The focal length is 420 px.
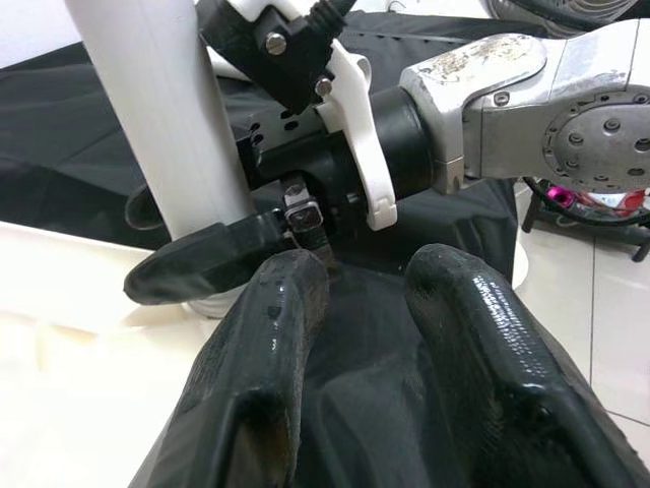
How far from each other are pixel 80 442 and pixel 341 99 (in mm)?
167

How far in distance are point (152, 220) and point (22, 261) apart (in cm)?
9.7

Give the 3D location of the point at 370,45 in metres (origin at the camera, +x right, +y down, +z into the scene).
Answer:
(0.051, -0.264, 0.552)

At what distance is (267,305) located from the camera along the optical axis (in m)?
0.069

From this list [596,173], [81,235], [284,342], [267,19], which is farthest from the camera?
[81,235]

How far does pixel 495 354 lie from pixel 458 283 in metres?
0.017

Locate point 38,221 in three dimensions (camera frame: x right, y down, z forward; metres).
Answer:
(-0.196, -0.014, 0.273)

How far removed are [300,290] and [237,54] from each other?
3.45 inches

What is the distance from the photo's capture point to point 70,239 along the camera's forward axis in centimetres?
24.3

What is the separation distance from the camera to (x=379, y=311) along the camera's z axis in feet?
0.734

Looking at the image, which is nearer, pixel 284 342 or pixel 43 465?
pixel 284 342

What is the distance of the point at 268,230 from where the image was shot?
0.155 metres

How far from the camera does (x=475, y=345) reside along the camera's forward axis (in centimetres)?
6.3

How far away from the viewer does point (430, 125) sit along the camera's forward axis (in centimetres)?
16.9

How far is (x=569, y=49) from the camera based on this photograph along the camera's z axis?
0.163m

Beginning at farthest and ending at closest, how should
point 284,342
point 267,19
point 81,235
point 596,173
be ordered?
point 81,235, point 596,173, point 267,19, point 284,342

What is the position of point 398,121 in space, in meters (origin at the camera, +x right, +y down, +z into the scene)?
(0.028, -0.050, 0.171)

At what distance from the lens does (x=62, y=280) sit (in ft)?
0.716

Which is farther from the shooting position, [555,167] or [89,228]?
[89,228]

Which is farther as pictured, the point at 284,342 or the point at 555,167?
the point at 555,167

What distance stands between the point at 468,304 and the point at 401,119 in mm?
119

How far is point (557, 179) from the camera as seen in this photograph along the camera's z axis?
0.578 feet

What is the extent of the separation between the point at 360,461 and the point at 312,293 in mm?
115
